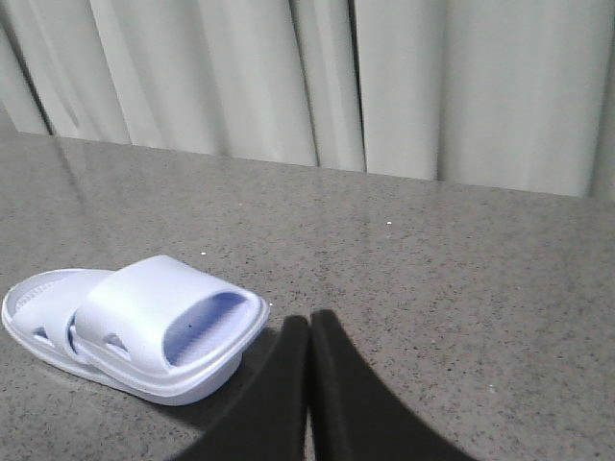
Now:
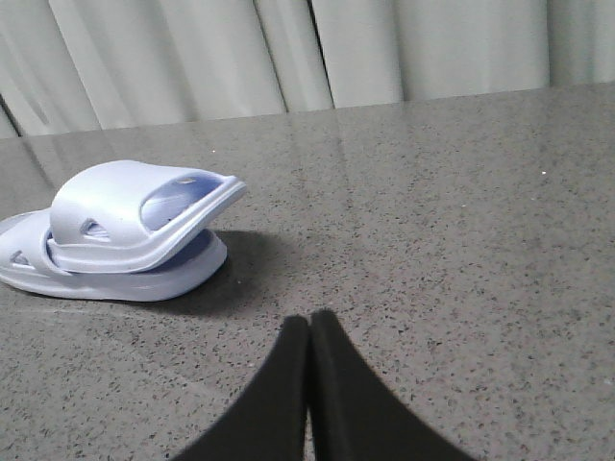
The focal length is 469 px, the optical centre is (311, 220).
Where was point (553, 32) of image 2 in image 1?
[603, 143]
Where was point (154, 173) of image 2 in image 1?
[181, 286]
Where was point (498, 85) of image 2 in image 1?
[536, 183]
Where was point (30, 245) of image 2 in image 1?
[53, 328]
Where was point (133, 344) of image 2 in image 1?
[142, 456]
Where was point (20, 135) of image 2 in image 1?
[51, 134]
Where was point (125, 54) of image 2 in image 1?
[164, 82]
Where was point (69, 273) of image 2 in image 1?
[88, 363]
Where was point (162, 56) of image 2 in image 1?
[201, 90]
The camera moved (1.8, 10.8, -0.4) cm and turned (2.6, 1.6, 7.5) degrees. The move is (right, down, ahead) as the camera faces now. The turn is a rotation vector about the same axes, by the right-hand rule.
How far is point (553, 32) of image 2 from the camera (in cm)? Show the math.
In image 1: (603, 143)
Lens distortion: small
Corrected for the turn = (603, 143) rotated by (-2.6, -1.6, -7.5) degrees = (572, 130)
Disparity in y = 130 - 32 = 98 px
Pixels from centre = 130 - 220 = -90 px
Depth = (focal length * move down - pixels from centre * move ahead) / disparity = (469 * 10.8 - (-90) * (-0.4)) / 98 = (5065.2 - 36) / 98 = 5029.2 / 98 = 51.3 cm
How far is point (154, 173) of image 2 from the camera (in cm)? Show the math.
In image 1: (181, 286)
Lens distortion: small
Corrected for the turn = (181, 286) rotated by (-2.6, -1.6, -7.5) degrees = (177, 326)
Disparity in y = 326 - 173 = 153 px
Pixels from centre = 326 - 220 = 106 px
Depth = (focal length * move down - pixels from centre * move ahead) / disparity = (469 * 10.8 - 106 * (-0.4)) / 153 = (5065.2 - (-42.4)) / 153 = 5107.6 / 153 = 33.4 cm
